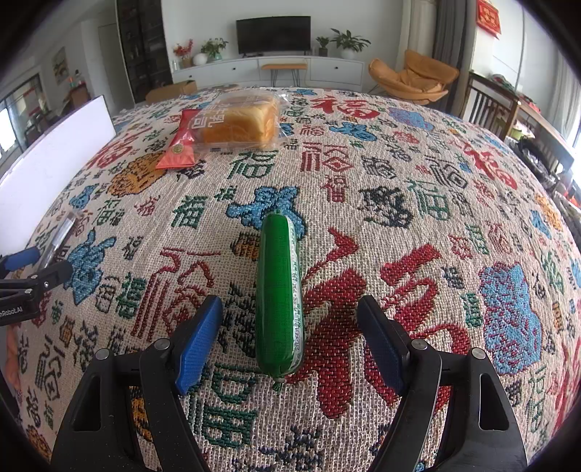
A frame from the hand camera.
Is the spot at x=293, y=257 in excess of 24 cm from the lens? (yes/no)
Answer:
No.
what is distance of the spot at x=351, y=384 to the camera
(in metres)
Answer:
Roughly 0.092 m from the viewpoint.
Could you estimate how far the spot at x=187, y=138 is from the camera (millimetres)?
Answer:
It's roughly 198 mm from the lens.
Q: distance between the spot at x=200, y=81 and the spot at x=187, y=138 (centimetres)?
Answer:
288.1 cm
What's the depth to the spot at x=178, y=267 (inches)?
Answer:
Close to 5.4 in.
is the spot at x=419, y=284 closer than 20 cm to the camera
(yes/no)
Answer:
Yes.
